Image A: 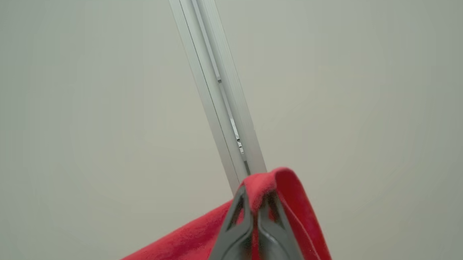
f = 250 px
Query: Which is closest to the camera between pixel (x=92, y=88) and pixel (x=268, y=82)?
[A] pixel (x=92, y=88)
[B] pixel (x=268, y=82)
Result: B
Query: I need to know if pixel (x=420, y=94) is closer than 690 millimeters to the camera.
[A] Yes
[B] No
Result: A
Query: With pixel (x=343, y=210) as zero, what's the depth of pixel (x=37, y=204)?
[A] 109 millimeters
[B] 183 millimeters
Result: B
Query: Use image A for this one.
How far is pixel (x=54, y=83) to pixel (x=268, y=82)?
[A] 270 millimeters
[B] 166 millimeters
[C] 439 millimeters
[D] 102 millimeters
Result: C
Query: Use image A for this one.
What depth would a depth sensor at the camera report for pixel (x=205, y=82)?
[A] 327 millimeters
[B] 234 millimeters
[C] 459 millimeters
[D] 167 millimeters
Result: C
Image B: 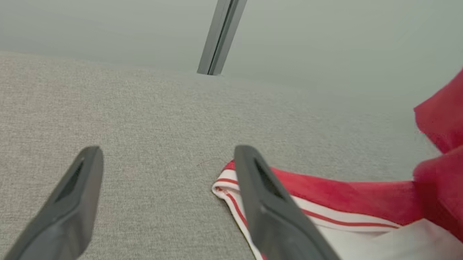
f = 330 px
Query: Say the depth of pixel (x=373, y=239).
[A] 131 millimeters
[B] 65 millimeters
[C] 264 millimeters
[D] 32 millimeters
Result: C
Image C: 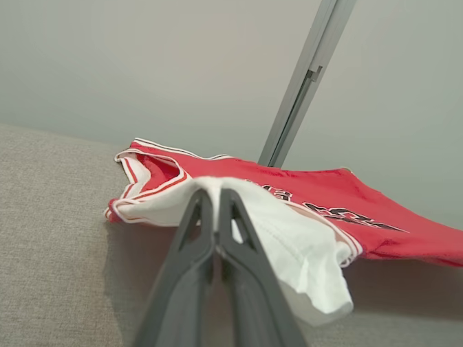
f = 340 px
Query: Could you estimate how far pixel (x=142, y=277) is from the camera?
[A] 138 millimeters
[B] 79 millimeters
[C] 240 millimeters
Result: C
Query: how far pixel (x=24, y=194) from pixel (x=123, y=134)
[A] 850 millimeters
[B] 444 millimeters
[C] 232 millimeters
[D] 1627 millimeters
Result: B
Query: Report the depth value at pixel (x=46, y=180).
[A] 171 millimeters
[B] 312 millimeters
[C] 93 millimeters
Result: B
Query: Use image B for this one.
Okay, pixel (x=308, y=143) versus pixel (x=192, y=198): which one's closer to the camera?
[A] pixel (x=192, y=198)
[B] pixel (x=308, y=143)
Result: A
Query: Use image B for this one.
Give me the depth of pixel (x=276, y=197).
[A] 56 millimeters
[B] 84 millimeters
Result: B
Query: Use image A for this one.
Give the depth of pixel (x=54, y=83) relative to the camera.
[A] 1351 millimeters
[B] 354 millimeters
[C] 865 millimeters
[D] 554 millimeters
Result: D
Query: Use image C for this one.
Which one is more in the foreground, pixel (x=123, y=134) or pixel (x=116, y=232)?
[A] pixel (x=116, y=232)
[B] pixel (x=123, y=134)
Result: A
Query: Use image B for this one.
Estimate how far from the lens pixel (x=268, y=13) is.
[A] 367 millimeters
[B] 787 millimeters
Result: B
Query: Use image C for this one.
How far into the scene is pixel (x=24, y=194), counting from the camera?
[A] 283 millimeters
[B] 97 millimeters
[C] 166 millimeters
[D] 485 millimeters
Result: A
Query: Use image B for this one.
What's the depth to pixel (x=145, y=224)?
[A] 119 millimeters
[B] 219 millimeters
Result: B
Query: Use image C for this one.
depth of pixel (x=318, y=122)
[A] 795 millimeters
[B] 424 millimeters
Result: A
